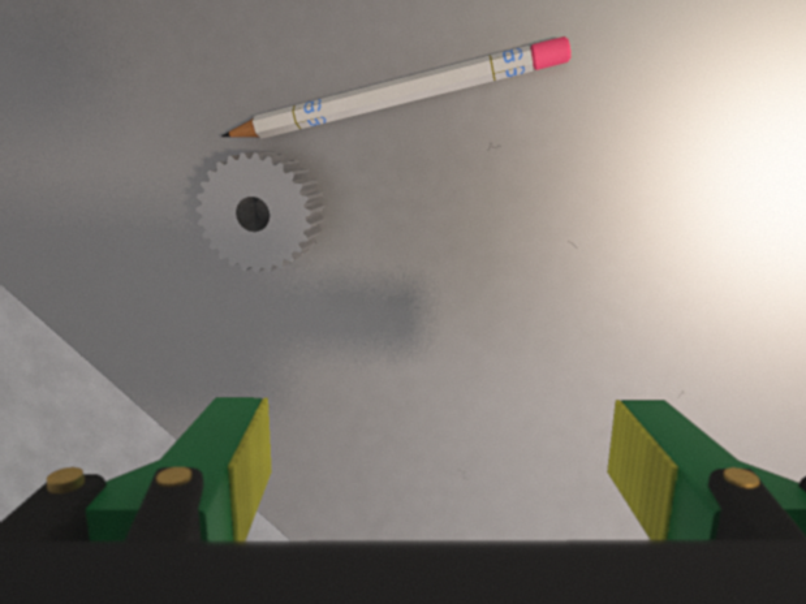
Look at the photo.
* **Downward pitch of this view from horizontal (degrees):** 73
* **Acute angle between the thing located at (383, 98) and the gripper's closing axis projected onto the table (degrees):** 14
